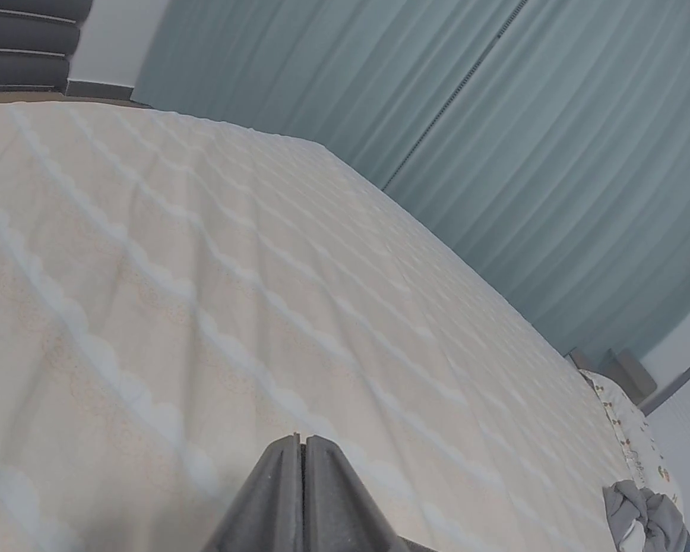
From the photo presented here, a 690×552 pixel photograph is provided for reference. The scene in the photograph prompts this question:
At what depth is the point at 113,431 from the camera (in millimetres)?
113

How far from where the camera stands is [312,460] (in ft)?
0.25

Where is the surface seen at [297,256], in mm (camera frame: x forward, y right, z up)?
(355, -55, 22)

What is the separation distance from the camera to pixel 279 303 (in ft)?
0.89

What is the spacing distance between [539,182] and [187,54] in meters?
1.92

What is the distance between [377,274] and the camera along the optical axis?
46.3cm

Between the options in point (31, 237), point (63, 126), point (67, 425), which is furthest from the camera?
point (63, 126)

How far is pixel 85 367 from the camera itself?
0.407ft

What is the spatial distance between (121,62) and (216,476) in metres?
2.18

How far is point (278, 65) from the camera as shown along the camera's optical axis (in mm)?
1305

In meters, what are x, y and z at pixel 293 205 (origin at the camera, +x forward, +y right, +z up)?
(0.467, -0.078, 0.109)

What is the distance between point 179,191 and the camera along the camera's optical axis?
30.2cm

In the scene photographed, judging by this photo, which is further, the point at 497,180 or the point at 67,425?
the point at 497,180

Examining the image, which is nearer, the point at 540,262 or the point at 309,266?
the point at 309,266

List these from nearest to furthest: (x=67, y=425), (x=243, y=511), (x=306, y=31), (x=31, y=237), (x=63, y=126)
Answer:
(x=243, y=511), (x=67, y=425), (x=31, y=237), (x=63, y=126), (x=306, y=31)

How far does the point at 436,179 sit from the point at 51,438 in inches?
56.34

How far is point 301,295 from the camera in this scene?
11.82 inches

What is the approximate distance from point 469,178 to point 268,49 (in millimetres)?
1130

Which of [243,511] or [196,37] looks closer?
[243,511]

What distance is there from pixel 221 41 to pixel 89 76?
804 millimetres

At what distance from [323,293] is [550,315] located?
1.54 meters

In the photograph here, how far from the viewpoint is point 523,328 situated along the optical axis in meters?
0.95

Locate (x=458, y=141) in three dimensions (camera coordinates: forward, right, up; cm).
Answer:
(124.0, 49.4, 56.8)
